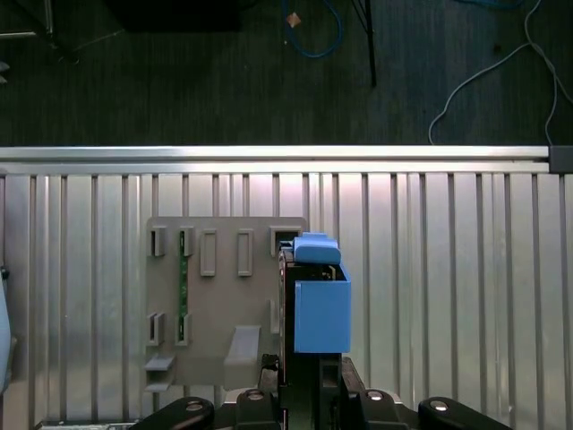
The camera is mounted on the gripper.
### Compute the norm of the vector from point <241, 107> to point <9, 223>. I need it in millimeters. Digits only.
949

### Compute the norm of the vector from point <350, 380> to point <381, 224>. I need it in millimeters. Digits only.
364

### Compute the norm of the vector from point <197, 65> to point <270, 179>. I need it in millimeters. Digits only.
1014

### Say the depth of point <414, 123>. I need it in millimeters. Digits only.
1304

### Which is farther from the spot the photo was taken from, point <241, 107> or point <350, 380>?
point <241, 107>

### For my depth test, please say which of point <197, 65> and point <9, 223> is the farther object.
point <197, 65>

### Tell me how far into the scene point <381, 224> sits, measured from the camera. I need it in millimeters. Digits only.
471

